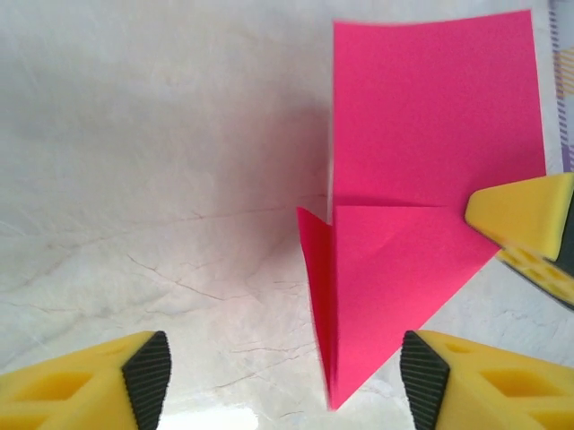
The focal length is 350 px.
What offset, measured in the gripper's frame, separates the fingertips from the paper at (437,124)?
Right 72 millimetres, then up 39 millimetres, then forward 98 millimetres.
